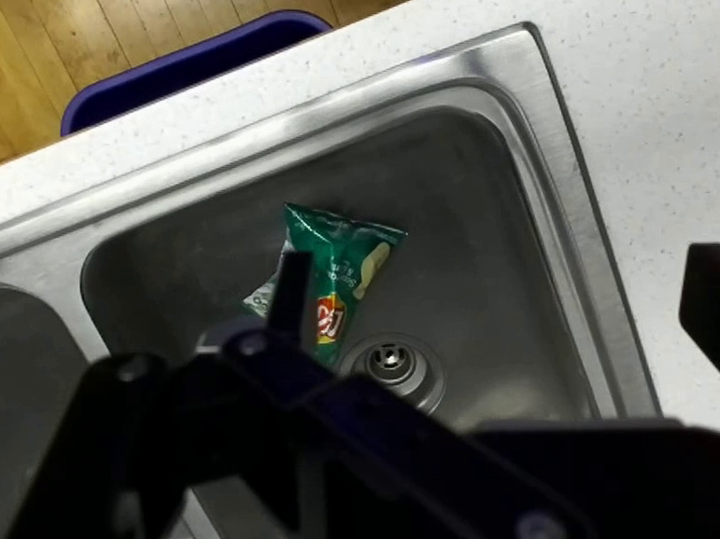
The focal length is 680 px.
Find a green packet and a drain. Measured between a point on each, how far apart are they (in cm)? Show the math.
Green packet: at (350, 243), depth ≈ 61.9 cm
Drain: at (391, 358), depth ≈ 73.7 cm
Gap in the image plane ≈ 13.9 cm
Depth gap = 73.7 − 61.9 = 11.8 cm
Total distance = √(gap in the image plane² + depth gap²) = √(13.9² + 11.8²) = 18.2 cm
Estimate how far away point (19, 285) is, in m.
0.535
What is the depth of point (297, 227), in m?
0.618
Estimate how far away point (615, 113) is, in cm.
50.8
